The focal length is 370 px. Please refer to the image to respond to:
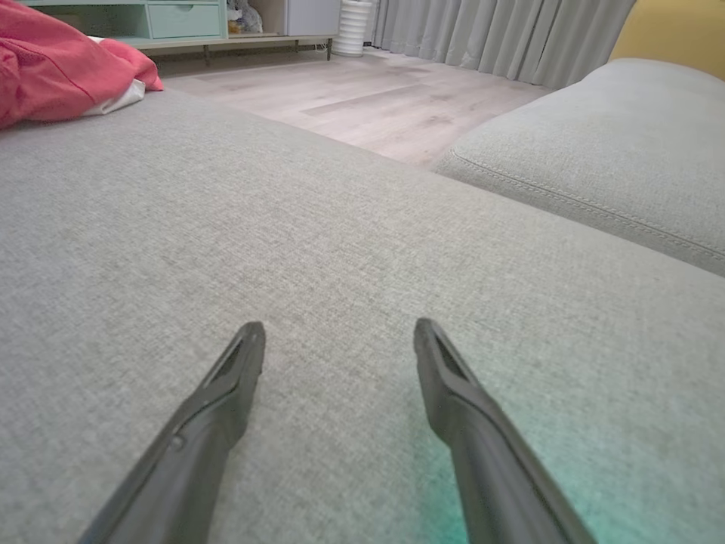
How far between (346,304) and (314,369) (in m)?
0.031

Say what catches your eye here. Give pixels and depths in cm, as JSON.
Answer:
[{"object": "yellow backrest", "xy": [718, 44], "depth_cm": 192.7}]

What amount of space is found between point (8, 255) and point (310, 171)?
6.03 inches

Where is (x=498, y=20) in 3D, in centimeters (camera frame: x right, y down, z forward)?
(108.2, -200.4, 316.2)

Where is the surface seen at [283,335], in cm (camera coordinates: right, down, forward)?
(-2.5, 2.0, 11.6)

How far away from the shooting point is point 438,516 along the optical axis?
0.080 m

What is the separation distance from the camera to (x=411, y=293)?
14.2 cm

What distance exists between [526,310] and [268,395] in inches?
3.96

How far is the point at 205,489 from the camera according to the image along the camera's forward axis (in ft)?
0.205

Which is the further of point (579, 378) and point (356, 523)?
point (579, 378)

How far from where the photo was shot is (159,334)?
10.9cm

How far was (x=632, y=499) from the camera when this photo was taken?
0.294 ft

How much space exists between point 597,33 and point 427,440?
370.0 cm

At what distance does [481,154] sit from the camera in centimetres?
45.2

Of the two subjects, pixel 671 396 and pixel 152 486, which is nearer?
pixel 152 486

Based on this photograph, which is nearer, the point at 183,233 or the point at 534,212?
the point at 183,233

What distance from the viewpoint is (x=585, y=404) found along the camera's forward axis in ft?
0.365

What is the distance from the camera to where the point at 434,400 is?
0.284 ft
